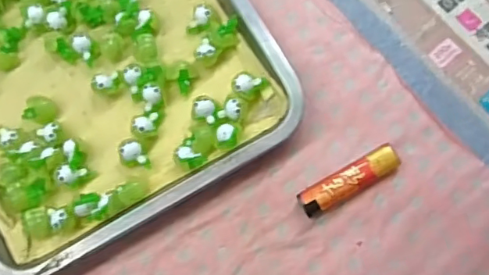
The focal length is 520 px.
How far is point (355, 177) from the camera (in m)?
0.38
